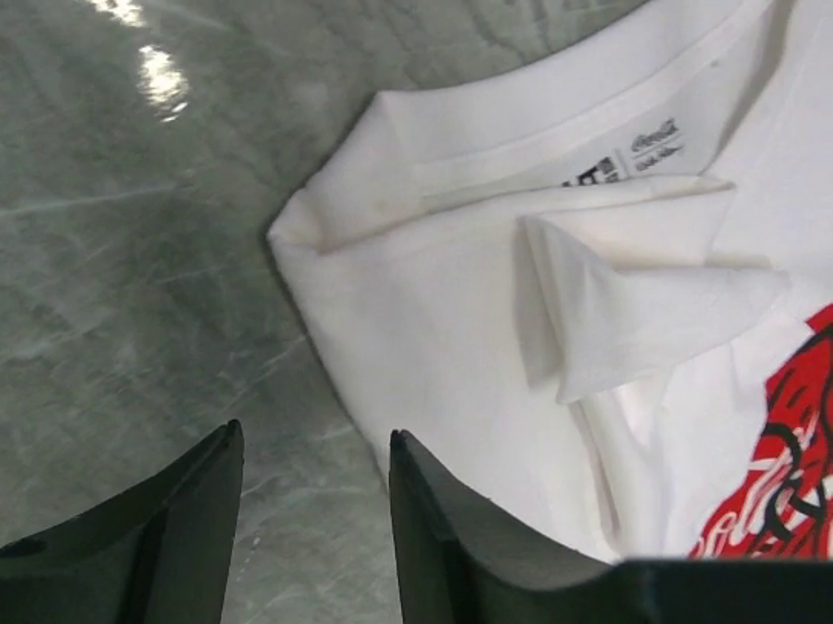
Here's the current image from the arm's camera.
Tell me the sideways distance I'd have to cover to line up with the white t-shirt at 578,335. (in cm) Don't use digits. Right eight centimetres.
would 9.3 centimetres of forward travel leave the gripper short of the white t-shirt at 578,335 No.
